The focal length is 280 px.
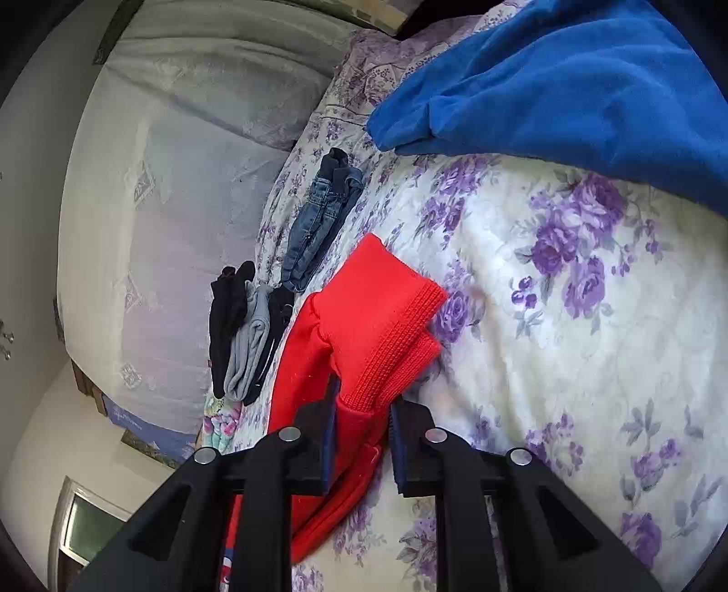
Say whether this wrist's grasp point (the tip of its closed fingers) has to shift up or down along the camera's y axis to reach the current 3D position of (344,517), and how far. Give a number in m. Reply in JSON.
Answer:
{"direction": "down", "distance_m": 0.077}

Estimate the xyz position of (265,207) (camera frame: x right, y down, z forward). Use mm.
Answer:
(-298, -305, 751)

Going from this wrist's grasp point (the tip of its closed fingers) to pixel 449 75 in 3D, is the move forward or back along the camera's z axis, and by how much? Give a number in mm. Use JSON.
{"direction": "forward", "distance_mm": 64}

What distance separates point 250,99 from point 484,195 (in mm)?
786

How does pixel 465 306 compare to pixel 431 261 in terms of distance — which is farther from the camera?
pixel 431 261

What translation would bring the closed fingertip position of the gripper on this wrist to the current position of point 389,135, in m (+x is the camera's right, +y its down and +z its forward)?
(0.023, -0.214, 0.115)

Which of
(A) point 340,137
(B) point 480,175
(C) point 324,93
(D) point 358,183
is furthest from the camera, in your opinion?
(C) point 324,93

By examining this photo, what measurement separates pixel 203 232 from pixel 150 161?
1.101 ft

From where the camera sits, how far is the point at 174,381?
1.067m

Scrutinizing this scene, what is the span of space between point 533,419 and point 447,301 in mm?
68

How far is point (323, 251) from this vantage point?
0.474 metres

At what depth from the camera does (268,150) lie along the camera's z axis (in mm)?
658

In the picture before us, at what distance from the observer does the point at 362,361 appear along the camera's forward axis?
0.312ft

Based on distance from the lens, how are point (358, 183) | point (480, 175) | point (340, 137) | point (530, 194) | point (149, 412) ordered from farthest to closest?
point (149, 412) → point (340, 137) → point (358, 183) → point (480, 175) → point (530, 194)

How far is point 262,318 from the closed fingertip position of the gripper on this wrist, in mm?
457

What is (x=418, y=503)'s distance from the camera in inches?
3.33

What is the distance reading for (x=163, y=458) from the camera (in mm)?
1467

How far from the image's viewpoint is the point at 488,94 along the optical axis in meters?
0.095

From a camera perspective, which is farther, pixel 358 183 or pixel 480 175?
pixel 358 183

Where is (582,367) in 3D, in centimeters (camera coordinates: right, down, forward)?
(5.4, 1.4, 5.3)

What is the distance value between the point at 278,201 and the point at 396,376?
0.744 meters

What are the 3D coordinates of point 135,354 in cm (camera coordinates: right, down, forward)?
(-105.5, 20.1, 95.2)

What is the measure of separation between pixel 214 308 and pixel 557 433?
24.12 inches

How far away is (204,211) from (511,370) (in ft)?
3.018

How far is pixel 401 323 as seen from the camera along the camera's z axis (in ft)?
0.307

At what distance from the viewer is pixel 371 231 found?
0.920ft

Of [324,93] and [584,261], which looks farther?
[324,93]
